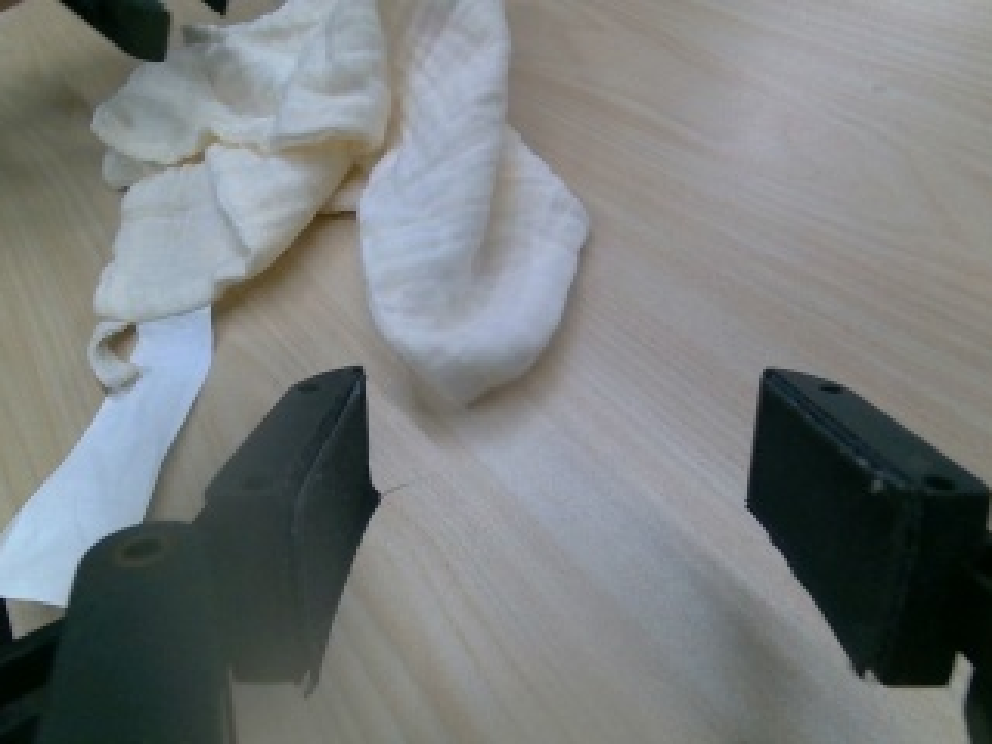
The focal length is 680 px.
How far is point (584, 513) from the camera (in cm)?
14.4
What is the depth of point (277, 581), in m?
0.069
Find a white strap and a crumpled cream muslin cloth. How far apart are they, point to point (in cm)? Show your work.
White strap: at (110, 466), depth ≈ 17.7 cm
Crumpled cream muslin cloth: at (466, 234), depth ≈ 18.9 cm
Offset across the image ≈ 11.3 cm
Depth offset = 18.9 − 17.7 = 1.2 cm
Distance = √(offset across the image² + depth offset²) = √(11.3² + 1.2²) = 11.4 cm
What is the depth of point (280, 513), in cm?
6.9
